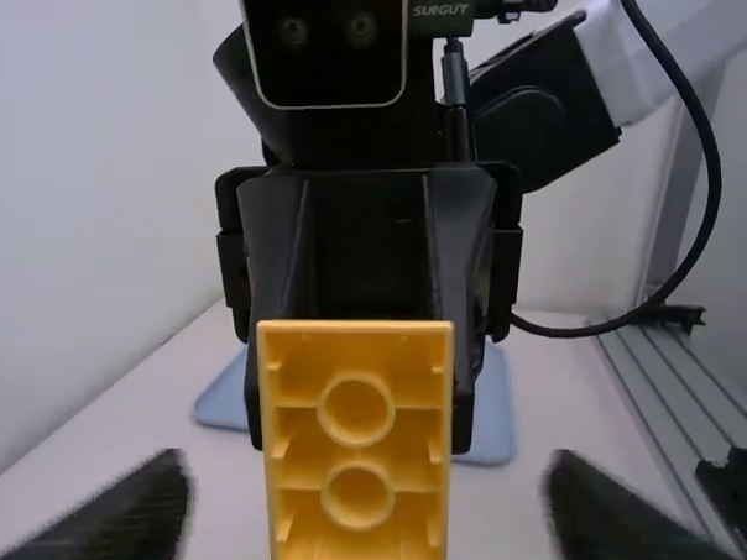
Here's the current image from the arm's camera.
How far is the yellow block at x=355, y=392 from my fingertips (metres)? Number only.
0.022
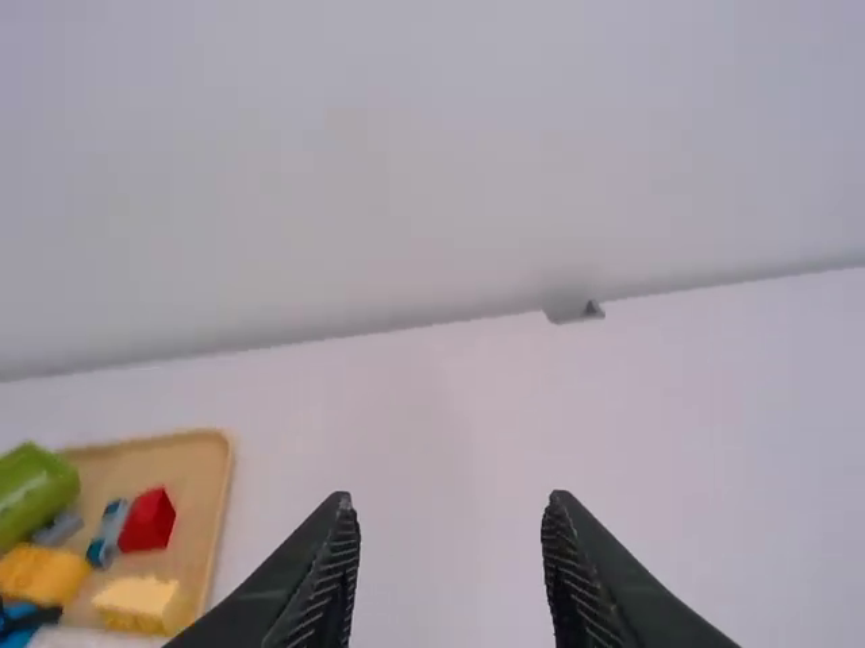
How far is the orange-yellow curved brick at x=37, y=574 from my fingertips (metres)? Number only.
0.386
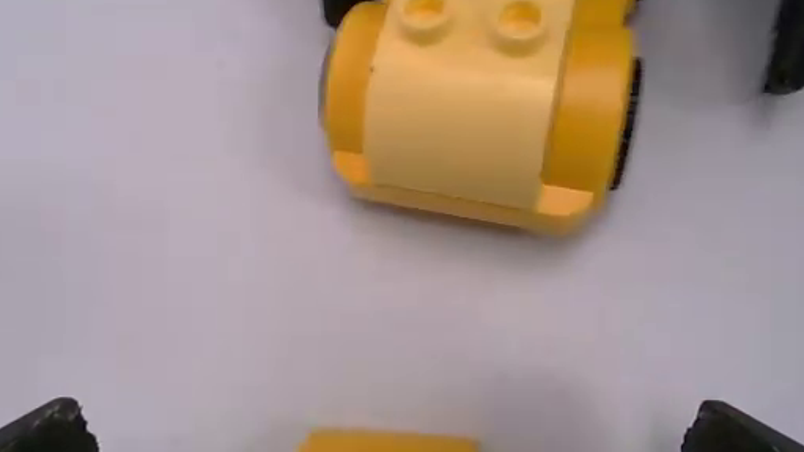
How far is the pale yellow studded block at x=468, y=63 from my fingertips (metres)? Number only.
0.062
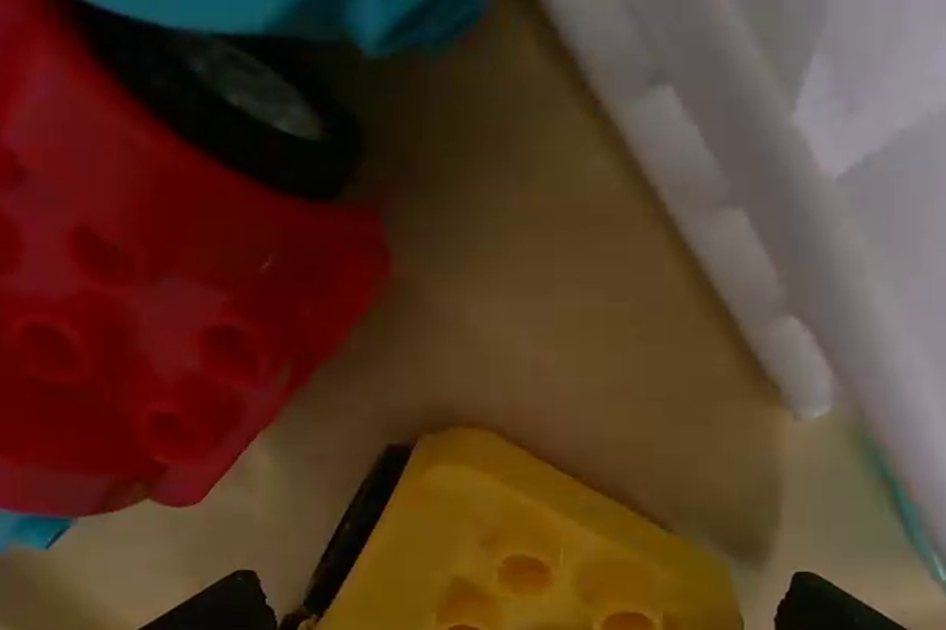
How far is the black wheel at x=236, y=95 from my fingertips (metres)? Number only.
0.077
